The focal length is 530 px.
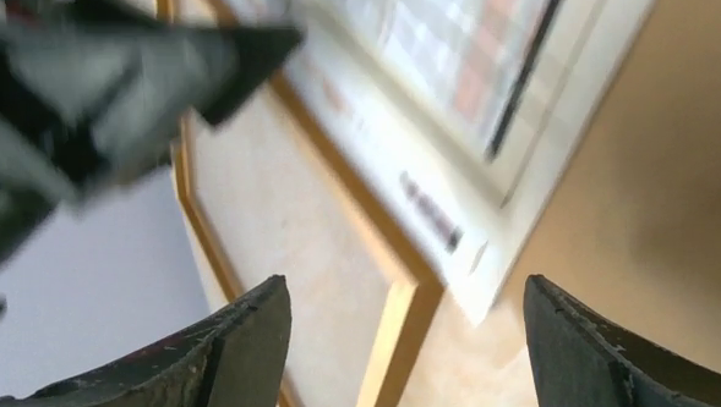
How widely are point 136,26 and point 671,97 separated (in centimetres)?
26.2

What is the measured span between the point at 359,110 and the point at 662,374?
0.21 metres

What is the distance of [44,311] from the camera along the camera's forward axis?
0.79m

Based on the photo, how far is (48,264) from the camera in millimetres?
798

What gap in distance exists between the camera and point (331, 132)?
303mm

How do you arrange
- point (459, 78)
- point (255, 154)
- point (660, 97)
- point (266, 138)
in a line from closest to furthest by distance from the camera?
point (660, 97) → point (459, 78) → point (266, 138) → point (255, 154)

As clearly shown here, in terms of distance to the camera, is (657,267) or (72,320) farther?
(72,320)

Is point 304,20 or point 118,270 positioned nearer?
point 304,20

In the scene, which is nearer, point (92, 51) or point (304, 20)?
point (92, 51)

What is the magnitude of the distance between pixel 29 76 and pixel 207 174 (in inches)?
16.04

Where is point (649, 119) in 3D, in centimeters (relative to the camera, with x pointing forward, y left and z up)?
(13.0, -7.5, 2.2)

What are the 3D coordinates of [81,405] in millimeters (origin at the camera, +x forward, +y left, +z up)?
(64, 32, -23)

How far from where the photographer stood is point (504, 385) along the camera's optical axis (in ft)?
0.72

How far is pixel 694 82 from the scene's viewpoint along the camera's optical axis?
0.12 metres

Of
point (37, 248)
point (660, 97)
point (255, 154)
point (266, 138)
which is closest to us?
point (660, 97)

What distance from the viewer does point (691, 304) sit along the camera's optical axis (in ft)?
0.43

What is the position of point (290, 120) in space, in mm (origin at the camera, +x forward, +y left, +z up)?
(319, 40, 49)

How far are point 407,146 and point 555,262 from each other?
0.09m

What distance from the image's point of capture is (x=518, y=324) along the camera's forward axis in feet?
0.66

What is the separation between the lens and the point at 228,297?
647mm

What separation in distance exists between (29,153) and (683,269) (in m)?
0.22

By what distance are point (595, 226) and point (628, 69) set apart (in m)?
0.05

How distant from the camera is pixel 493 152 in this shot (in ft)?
0.60
